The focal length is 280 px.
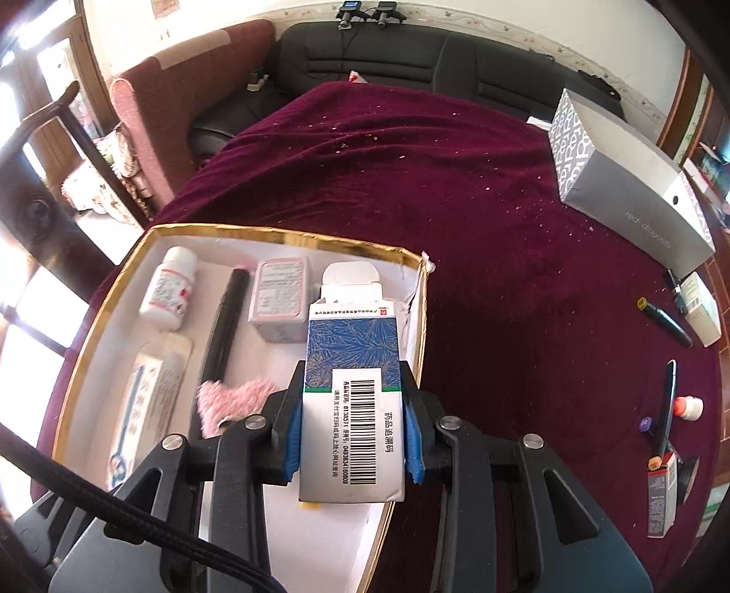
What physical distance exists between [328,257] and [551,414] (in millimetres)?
196

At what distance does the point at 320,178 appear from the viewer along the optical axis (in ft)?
0.87

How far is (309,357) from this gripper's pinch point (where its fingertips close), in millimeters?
37

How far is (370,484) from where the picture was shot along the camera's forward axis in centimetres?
7.4

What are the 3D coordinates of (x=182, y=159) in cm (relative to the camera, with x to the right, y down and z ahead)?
(-74.1, -61.5, 96.3)

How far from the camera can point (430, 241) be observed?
227 millimetres

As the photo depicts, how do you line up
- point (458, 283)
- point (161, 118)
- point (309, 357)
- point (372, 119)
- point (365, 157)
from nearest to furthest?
1. point (309, 357)
2. point (458, 283)
3. point (365, 157)
4. point (372, 119)
5. point (161, 118)

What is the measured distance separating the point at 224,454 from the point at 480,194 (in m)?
0.30

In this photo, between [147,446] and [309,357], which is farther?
[147,446]

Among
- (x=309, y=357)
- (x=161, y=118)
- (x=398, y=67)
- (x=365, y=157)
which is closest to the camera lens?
(x=309, y=357)

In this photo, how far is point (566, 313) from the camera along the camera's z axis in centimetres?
18.9

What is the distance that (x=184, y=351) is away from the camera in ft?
0.58

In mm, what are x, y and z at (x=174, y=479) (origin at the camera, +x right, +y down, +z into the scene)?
(-44, 45, 49)

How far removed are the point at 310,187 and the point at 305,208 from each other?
30 mm

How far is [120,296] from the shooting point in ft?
0.56

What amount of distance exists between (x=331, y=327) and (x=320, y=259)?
90mm

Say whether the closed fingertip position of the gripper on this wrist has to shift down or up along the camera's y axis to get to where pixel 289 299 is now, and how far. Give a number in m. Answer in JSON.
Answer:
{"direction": "up", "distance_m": 0.036}

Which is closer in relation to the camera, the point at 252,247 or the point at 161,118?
the point at 252,247

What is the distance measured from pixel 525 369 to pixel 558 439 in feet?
0.20

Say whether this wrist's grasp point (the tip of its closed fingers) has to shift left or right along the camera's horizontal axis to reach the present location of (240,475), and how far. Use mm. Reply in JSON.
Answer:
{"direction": "left", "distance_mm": 28}

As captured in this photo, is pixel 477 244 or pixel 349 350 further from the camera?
pixel 477 244

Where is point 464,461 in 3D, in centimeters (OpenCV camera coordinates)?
(2.9, 4.2, 5.9)

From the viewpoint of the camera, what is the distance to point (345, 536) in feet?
0.40

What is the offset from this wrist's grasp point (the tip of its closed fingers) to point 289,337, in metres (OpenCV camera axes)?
(-0.039, -0.012, 0.045)

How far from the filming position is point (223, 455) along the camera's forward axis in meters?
0.06

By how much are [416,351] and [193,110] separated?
131.1 cm

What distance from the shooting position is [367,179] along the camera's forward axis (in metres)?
0.27
